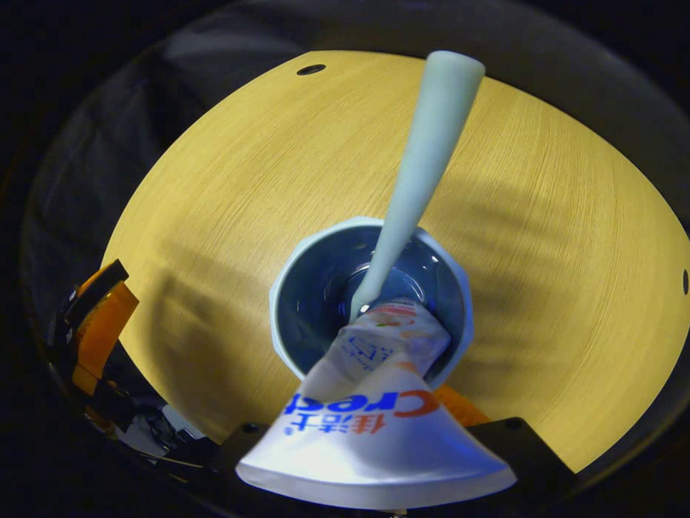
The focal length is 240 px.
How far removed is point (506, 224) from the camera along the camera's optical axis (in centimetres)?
18.1

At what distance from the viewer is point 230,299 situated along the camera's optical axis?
21.9cm

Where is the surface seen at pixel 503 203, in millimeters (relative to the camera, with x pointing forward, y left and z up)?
(186, -149, 63)

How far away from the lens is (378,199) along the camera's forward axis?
0.697 ft

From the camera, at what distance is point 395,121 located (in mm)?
236

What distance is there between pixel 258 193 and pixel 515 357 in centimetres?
31.4

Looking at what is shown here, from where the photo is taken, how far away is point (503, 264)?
0.174 meters

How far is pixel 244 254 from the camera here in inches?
8.94

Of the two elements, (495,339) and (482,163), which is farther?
(482,163)

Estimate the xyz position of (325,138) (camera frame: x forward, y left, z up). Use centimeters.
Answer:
(24.6, 2.7, 15.9)

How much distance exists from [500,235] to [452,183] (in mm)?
72

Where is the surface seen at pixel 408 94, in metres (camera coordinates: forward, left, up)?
(0.247, -0.075, 0.260)

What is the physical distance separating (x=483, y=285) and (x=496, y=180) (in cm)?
12.2

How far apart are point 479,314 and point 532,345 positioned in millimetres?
65

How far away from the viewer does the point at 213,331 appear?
215 mm

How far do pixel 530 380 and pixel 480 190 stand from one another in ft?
0.697

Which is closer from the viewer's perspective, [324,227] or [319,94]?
[324,227]

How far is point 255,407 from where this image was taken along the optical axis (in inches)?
7.36

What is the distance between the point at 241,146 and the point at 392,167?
21.4 cm

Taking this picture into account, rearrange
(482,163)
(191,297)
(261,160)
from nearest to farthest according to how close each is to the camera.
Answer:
(482,163)
(191,297)
(261,160)

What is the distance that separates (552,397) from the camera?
12.4 centimetres

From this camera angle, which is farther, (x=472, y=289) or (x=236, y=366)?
(x=236, y=366)

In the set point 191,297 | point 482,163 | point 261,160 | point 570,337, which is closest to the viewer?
point 570,337
